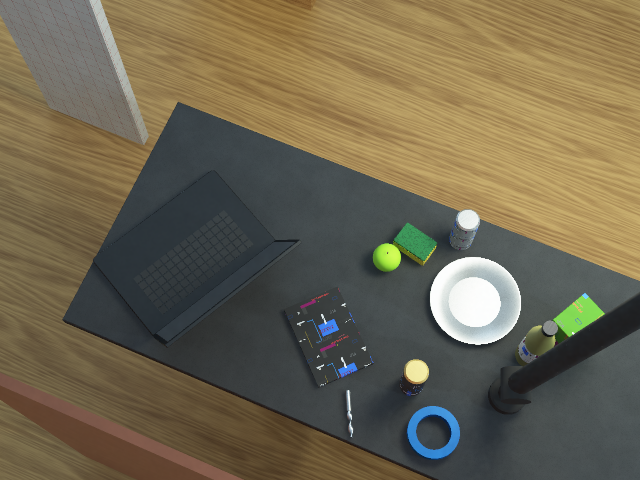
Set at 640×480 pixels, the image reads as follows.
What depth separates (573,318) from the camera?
2.135m

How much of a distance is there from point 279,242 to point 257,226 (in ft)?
0.347

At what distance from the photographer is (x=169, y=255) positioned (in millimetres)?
2343

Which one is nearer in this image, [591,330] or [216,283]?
[591,330]

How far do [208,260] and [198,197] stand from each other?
0.159 m

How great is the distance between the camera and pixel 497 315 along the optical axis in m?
2.303

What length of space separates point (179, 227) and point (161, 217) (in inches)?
1.96

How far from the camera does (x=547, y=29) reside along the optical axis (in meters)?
3.435

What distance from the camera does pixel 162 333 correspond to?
87.12 inches

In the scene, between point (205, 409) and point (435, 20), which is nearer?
point (205, 409)

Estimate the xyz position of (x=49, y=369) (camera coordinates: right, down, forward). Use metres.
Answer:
(-0.806, 0.386, 3.033)

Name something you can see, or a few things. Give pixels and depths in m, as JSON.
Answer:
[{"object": "plate", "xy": [475, 300], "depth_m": 2.316}]

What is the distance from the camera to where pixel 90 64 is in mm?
2863

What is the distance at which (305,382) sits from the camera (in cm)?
225.5

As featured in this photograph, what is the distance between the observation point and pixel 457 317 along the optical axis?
2302 millimetres

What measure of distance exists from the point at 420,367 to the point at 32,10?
4.671 ft

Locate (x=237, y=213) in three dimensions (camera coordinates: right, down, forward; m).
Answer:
(-0.193, -0.062, 2.380)

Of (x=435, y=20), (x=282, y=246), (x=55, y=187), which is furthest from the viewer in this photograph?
(x=435, y=20)
